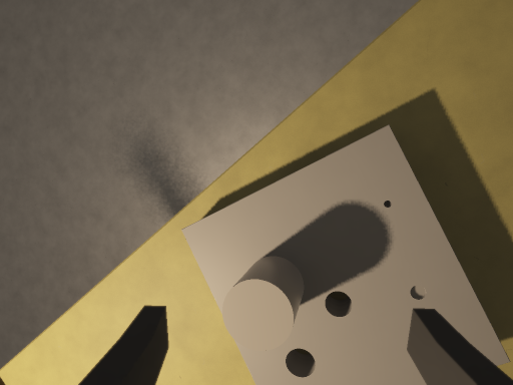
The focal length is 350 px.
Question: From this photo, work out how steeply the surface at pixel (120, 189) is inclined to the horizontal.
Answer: 0 degrees

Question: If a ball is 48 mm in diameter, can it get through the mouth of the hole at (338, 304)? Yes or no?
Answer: no

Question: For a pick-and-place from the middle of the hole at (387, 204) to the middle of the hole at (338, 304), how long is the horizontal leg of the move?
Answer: 99 mm

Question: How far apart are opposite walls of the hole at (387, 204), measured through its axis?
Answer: 6 mm

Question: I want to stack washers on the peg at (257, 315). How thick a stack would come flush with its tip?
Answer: 69 mm

